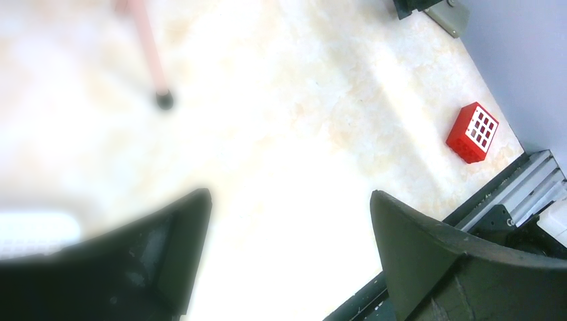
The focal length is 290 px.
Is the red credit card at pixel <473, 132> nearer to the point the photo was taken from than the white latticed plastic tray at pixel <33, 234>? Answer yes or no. no
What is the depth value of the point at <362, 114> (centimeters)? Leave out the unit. 48.3
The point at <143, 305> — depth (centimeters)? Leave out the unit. 8.3
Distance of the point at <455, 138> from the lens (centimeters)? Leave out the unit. 51.7
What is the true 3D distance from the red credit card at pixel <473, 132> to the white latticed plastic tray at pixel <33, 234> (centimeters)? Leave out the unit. 65.1
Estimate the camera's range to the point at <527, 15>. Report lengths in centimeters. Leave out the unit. 54.6
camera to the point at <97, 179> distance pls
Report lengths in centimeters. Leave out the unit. 33.7
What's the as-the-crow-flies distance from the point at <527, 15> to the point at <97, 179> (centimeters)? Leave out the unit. 77.4
